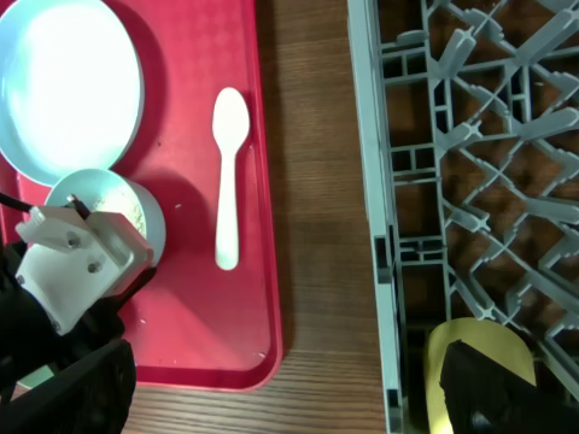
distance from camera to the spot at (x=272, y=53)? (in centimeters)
Approximately 33.4 centimeters.
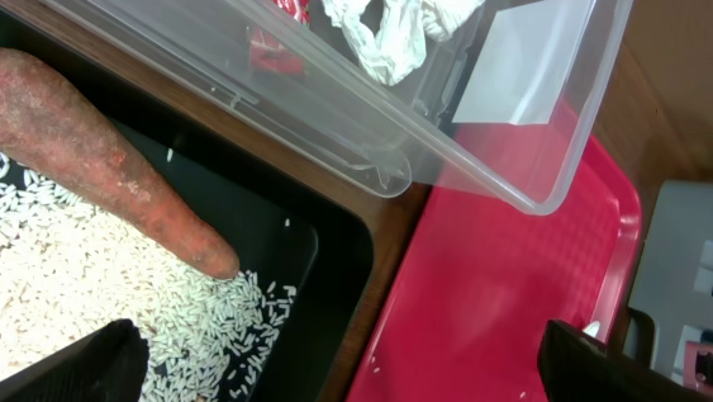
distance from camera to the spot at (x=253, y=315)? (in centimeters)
Approximately 21.8 centimeters.
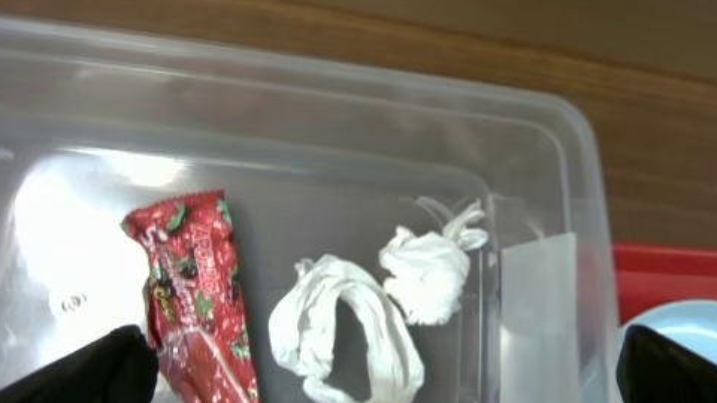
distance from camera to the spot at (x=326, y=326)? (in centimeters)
Approximately 23.5 centimeters.
